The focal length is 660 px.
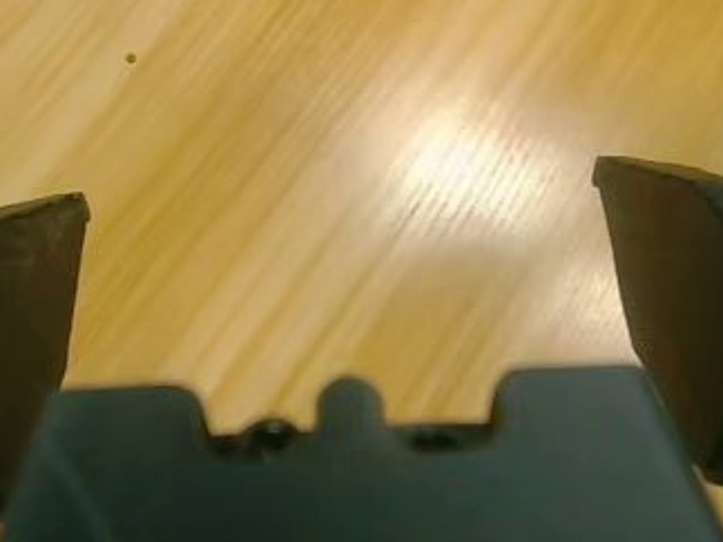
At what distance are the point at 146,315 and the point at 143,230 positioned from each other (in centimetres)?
3.1

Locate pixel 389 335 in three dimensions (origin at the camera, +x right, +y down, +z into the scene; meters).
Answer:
(0.010, 0.024, 0.250)

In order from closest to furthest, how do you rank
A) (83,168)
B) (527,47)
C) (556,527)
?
(556,527) < (83,168) < (527,47)

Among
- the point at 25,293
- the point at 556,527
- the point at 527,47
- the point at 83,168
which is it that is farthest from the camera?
the point at 527,47

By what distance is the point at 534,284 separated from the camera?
0.261m

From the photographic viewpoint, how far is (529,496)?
1.96 inches

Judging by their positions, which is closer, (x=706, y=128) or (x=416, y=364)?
(x=416, y=364)

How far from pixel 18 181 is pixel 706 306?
0.228 m

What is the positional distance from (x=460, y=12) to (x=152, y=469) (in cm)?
25.6

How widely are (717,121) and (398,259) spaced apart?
0.148m

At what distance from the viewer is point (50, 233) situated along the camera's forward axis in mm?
106

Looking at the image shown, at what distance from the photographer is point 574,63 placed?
0.274m

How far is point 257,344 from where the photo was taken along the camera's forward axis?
24.3 centimetres

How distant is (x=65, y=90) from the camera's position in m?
0.242

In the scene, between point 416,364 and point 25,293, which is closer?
point 25,293

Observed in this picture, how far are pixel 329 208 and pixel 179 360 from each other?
7.9 cm

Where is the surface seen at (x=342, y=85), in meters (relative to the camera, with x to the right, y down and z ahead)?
(-0.008, -0.073, 0.259)

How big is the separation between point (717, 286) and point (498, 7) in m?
0.215

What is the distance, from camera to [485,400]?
0.830 ft

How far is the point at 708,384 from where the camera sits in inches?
3.51

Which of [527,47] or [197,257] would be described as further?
[527,47]

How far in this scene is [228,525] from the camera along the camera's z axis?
48 millimetres

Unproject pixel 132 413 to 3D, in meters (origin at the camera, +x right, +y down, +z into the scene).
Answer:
(-0.019, 0.012, 0.056)
